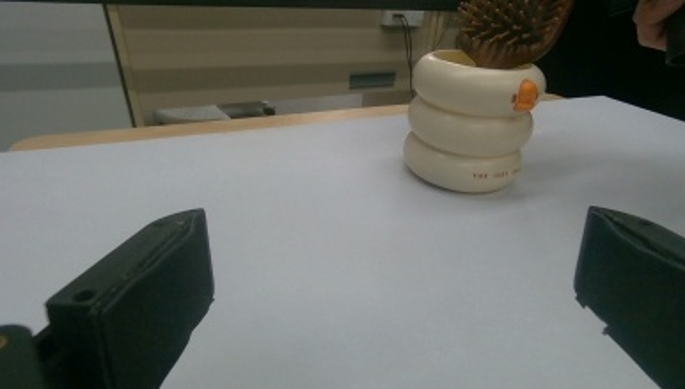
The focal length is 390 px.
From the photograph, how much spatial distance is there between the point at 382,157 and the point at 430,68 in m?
0.105

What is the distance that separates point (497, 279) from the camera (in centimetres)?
22.7

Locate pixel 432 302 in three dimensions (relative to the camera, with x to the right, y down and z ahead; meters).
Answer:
(0.049, 0.059, 0.209)

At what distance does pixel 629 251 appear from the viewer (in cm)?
7.3

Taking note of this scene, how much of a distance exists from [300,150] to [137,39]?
43.86 inches

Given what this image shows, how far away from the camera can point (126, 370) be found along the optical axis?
0.205 ft

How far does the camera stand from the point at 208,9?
1246 millimetres

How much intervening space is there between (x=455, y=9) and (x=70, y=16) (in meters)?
1.175

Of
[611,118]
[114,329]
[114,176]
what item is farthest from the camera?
[611,118]

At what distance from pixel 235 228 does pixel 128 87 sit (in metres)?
1.231

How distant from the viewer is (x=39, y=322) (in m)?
0.186

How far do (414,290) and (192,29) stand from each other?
4.287 ft

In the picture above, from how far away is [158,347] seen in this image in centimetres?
7.1

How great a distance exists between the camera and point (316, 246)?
0.248m

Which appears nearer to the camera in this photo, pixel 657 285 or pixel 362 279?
pixel 657 285

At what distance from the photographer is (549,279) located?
0.229 m

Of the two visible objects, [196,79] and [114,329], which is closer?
[114,329]

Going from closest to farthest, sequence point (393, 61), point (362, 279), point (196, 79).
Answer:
point (362, 279) < point (196, 79) < point (393, 61)

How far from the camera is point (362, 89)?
5.299ft

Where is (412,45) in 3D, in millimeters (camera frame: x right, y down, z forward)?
(289, -613, 1581)

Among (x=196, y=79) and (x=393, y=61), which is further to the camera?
(x=393, y=61)

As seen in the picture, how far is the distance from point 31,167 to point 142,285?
0.339 metres

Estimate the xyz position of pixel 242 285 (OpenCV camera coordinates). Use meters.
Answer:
(-0.056, 0.050, 0.215)
